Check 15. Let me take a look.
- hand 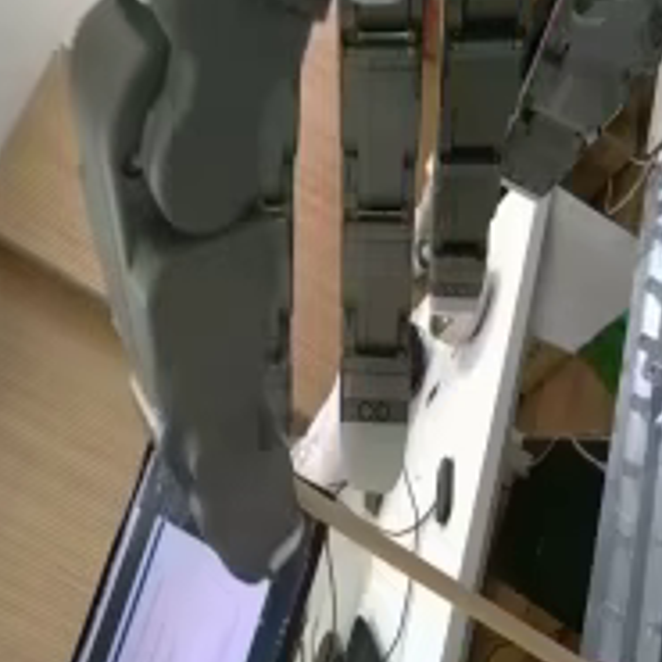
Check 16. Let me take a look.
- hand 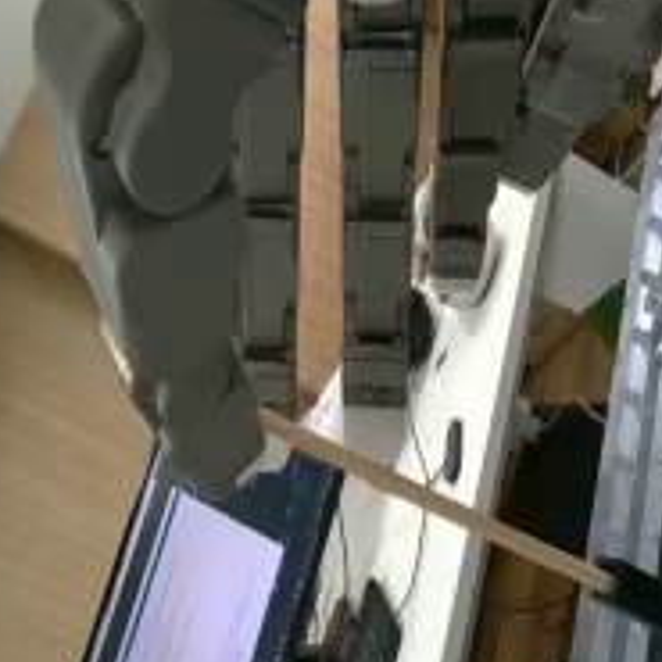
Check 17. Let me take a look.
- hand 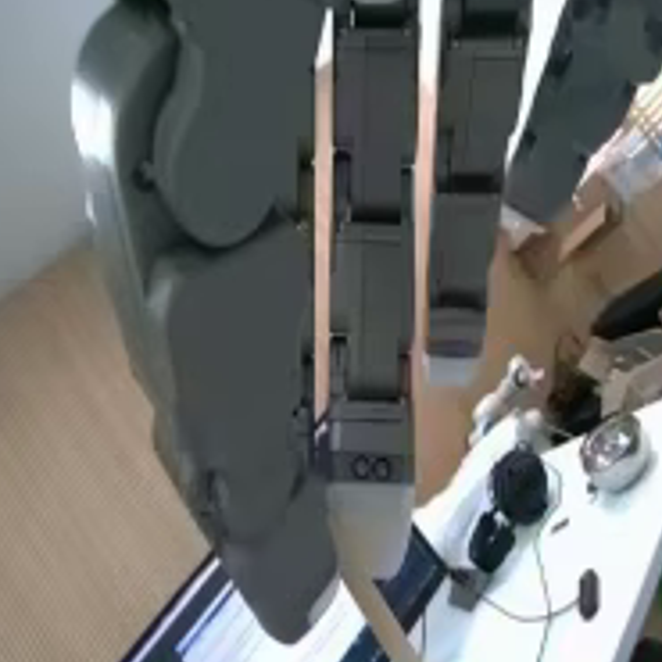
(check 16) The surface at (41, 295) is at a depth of 8.5 feet.
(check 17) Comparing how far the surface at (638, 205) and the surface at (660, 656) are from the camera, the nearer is the surface at (660, 656).
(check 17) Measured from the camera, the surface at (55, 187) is 7.3 feet away.
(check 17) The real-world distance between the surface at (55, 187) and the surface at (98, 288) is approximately 1.9 feet.
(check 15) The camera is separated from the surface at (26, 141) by 8.1 feet.
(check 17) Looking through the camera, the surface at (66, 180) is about 7.4 feet away.
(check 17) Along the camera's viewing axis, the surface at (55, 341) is 8.4 feet out.
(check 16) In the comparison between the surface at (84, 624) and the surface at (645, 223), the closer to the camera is the surface at (645, 223).
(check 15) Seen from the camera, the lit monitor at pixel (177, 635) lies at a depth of 2.6 feet.
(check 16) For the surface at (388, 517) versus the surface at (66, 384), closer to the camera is the surface at (388, 517).
